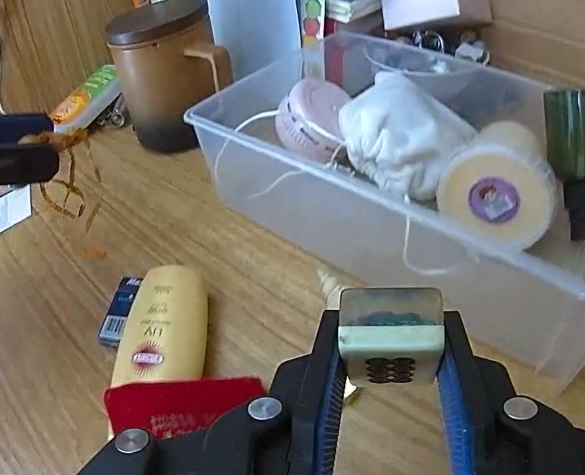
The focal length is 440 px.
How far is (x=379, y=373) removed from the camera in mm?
103

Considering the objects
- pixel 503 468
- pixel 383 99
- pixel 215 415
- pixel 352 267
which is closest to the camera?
pixel 503 468

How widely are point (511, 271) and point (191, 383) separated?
0.146 m

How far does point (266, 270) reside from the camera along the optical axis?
0.262 meters

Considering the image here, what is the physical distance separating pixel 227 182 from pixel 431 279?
0.145 m

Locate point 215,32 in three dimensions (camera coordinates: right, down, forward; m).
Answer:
(-0.087, -0.206, 0.411)

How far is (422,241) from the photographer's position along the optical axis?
0.181 meters

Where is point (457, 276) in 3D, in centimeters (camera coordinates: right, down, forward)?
(7.2, 1.8, 18.2)

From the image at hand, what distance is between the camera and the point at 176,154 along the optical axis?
362 mm

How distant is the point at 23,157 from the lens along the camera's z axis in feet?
0.554

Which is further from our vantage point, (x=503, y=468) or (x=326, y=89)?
(x=326, y=89)

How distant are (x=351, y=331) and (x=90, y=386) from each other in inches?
7.45

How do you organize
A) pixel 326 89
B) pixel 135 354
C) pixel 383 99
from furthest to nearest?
pixel 326 89
pixel 383 99
pixel 135 354

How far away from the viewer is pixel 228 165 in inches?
10.30

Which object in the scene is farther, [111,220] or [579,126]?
[111,220]

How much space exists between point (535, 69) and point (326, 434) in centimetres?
37.5

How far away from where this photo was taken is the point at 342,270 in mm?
252

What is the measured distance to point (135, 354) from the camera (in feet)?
0.658

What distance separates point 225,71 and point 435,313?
0.262 m

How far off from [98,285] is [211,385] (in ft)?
0.417

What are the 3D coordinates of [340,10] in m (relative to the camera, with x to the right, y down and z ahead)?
(0.032, -0.181, 0.316)

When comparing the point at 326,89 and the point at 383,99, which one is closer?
the point at 383,99

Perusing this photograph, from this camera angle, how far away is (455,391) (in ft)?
0.264
